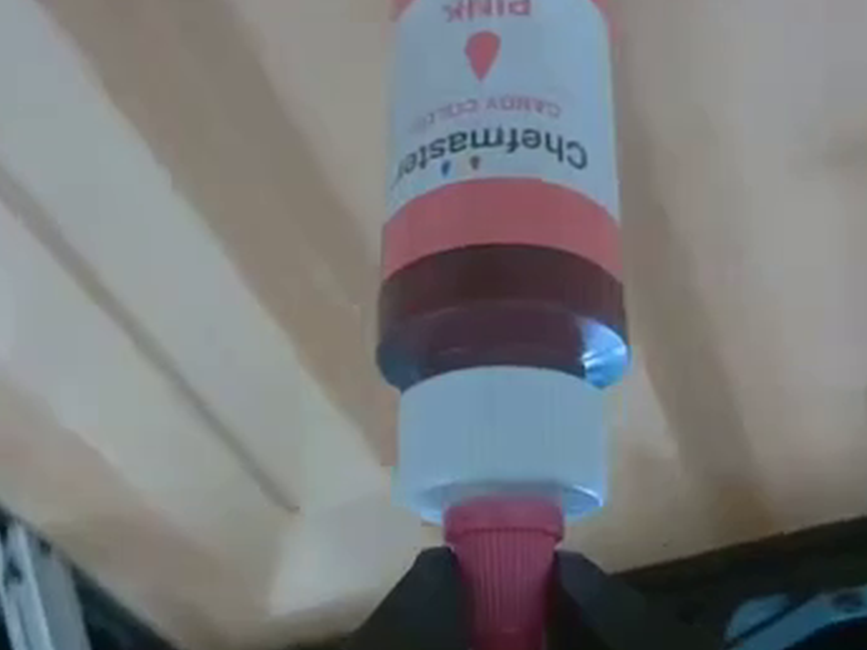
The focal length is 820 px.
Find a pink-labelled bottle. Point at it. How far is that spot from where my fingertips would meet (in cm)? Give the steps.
Where the fingertips would meet: pixel (502, 578), depth: about 10.9 cm
Pink-labelled bottle: pixel (502, 351), depth: about 10.3 cm
Ahead = object depth - fingertip depth = 10.3 - 10.9 = -0.6 cm
Right of the fingertips: about -0.1 cm
Down from the fingertips: about -2.9 cm
Total distance = sqrt(ahead^2 + right^2 + down^2) = sqrt((-0.6)^2 + (-0.1)^2 + (-2.9)^2) = 3.0 cm
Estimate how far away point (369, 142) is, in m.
0.193
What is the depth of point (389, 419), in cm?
25.6
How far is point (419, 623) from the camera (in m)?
0.081
